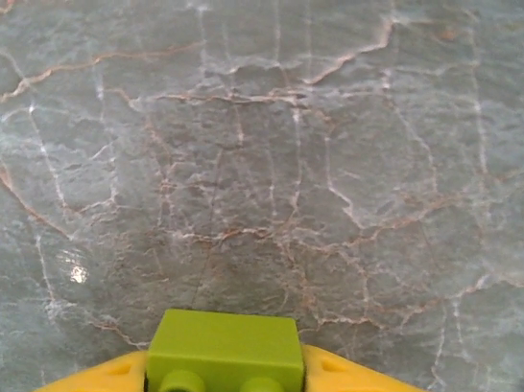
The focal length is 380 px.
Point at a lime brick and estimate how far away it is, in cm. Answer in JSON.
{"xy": [226, 371], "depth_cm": 7.5}
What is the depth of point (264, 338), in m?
0.081
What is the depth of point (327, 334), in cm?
9.2
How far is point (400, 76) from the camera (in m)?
0.075
